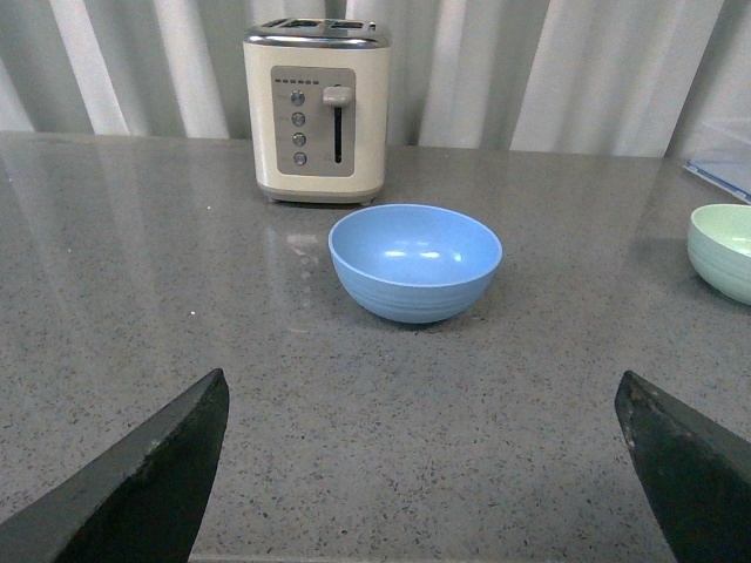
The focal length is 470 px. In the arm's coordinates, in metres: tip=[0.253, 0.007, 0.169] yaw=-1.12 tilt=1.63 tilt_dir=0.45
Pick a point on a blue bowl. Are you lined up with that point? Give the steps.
Blue bowl: pixel (413, 262)
Going straight down, the gripper lands: below the image
Error right in the image: about 0.030 m
Error up in the image: about 0.307 m
Image right, in the arm's axes = (cos(yaw), sin(yaw)) = (cos(-1.12), sin(-1.12)) = (0.436, -0.900)
Image up, in the arm's axes = (-sin(yaw), cos(yaw)) = (0.900, 0.436)
Move = error right * image right + error up * image up = 0.030 * (0.436, -0.900) + 0.307 * (0.900, 0.436) = (0.289, 0.107) m
Target = tip + move = (0.253, 0.007) + (0.289, 0.107) = (0.542, 0.114) m
Distance to move = sqrt(0.289^2 + 0.107^2) = 0.308 m
Lined up (within 0.02 m)? 0.308 >= 0.02, so no
